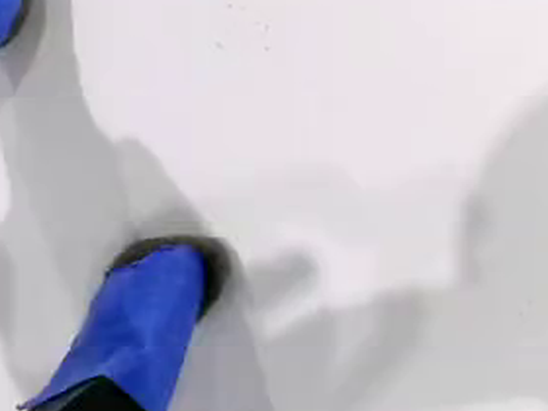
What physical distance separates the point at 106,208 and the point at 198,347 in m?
0.028

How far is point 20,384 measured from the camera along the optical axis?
0.167 meters

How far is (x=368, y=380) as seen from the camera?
137 millimetres

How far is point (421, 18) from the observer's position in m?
0.115

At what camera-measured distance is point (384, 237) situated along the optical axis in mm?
128

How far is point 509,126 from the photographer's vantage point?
0.378ft

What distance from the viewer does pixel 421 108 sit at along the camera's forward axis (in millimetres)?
119

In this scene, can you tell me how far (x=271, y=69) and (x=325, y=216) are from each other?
2.3 centimetres

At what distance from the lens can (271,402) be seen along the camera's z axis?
145 millimetres

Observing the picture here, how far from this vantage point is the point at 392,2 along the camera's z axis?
0.116 meters

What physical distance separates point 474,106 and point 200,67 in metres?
0.041

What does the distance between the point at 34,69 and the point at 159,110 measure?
2.4 cm

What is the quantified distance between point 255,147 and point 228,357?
3.7 cm

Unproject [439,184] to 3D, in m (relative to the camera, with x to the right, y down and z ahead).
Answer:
(0.023, -0.003, 0.122)

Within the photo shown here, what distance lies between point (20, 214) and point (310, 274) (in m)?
0.055

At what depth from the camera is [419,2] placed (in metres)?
0.115

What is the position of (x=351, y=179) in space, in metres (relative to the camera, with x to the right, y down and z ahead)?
(0.011, -0.004, 0.127)

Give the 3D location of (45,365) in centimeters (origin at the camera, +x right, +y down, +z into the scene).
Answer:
(-4.2, 2.9, 16.4)
